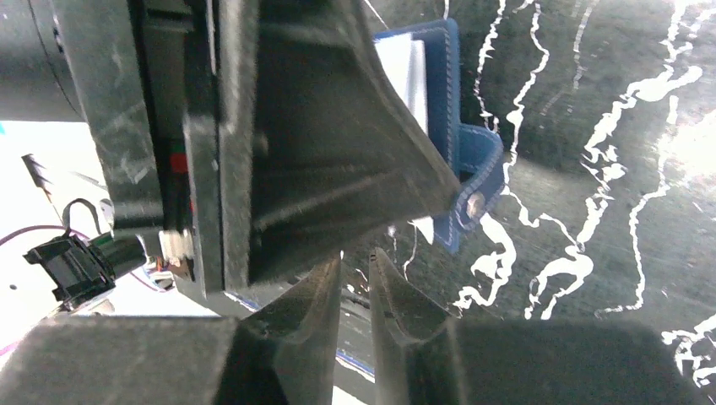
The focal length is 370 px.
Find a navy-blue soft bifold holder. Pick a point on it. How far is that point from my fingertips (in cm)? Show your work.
Where the fingertips would meet: pixel (353, 253), depth: about 14.9 cm
Navy-blue soft bifold holder: pixel (469, 143), depth: about 14.9 cm
Ahead = object depth - fingertip depth = 14.9 - 14.9 = 0.0 cm
Right of the fingertips: about 4.7 cm
Down from the fingertips: about -4.4 cm
Total distance = sqrt(ahead^2 + right^2 + down^2) = sqrt(0.0^2 + 4.7^2 + (-4.4)^2) = 6.4 cm
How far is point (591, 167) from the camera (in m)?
0.181
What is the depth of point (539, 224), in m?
0.208
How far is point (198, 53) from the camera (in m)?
0.068
